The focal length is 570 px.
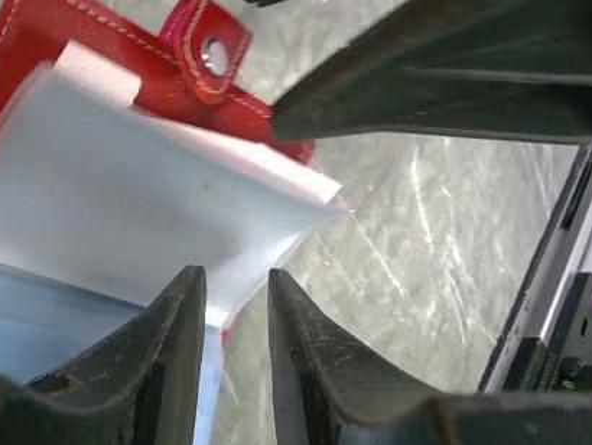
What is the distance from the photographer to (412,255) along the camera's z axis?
28.1 centimetres

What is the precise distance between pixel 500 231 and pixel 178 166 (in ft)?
0.84

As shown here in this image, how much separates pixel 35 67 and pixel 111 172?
30 mm

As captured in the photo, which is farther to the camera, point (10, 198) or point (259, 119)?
point (259, 119)

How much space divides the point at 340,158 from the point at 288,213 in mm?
98

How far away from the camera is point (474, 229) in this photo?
12.81 inches

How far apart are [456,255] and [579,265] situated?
0.17m

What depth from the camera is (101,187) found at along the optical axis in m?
0.14

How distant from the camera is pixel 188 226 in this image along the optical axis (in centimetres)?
14.9

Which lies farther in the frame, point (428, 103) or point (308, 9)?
point (308, 9)

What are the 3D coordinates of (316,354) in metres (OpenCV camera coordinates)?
(0.003, 0.021, 0.090)

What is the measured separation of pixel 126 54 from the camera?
134mm

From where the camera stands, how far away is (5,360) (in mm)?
129

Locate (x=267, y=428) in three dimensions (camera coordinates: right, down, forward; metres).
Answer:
(-0.011, 0.075, 0.207)

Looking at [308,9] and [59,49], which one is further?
[308,9]

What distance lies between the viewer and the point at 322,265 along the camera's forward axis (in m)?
0.23

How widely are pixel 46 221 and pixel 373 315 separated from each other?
160 millimetres

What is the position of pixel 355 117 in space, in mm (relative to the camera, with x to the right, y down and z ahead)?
(14, -25, 135)

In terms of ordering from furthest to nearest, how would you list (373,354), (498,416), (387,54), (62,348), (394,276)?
(394,276)
(62,348)
(387,54)
(373,354)
(498,416)

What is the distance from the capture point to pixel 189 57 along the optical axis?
13.7cm

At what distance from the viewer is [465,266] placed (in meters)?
0.32

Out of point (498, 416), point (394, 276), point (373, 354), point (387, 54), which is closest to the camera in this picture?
point (498, 416)

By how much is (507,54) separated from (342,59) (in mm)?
34
